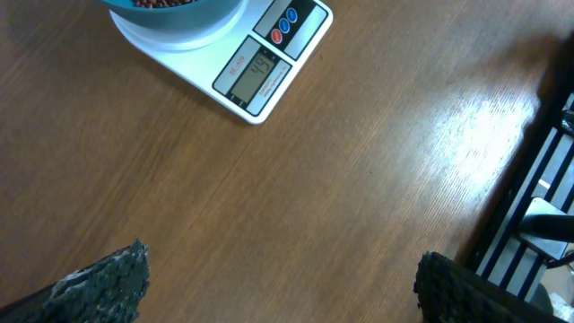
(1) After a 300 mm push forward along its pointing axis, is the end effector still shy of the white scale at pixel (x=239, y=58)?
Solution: Nope.
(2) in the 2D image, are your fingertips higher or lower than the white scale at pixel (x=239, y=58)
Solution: Lower.
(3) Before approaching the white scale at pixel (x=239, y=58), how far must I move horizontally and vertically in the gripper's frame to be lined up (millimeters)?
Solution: Left by 48 mm; up by 36 mm.
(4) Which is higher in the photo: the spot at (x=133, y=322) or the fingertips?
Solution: The fingertips.
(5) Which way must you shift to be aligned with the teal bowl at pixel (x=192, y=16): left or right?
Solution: Left.
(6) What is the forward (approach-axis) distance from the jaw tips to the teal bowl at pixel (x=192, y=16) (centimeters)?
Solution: 19.6 cm.
